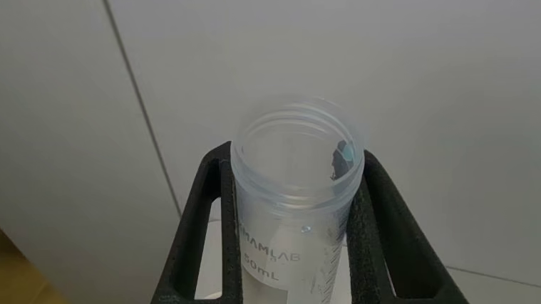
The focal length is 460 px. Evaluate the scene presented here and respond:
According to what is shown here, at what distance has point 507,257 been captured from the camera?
1.443 ft

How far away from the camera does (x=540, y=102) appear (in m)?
0.323

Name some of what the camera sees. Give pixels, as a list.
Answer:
- empty tube (291,216)

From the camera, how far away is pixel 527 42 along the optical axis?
0.297m

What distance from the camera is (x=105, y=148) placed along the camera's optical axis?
0.537m

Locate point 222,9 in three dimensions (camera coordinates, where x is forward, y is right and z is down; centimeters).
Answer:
(34.5, -3.6, -10.6)

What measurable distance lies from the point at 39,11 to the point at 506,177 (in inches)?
16.78

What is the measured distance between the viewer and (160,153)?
496 millimetres

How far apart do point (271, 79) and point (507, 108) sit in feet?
0.574

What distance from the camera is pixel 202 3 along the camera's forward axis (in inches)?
13.65

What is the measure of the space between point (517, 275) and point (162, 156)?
1.247 feet

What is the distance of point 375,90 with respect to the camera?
35.4cm

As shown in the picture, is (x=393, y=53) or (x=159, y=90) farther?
(x=159, y=90)

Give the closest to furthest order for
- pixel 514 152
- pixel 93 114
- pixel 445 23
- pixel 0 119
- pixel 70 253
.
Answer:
pixel 445 23
pixel 514 152
pixel 93 114
pixel 0 119
pixel 70 253

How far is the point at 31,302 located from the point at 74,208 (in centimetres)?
91.5

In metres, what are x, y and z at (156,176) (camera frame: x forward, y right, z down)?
(0.536, -0.135, 0.029)

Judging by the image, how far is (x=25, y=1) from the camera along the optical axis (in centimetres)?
40.6

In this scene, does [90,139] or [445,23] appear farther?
[90,139]
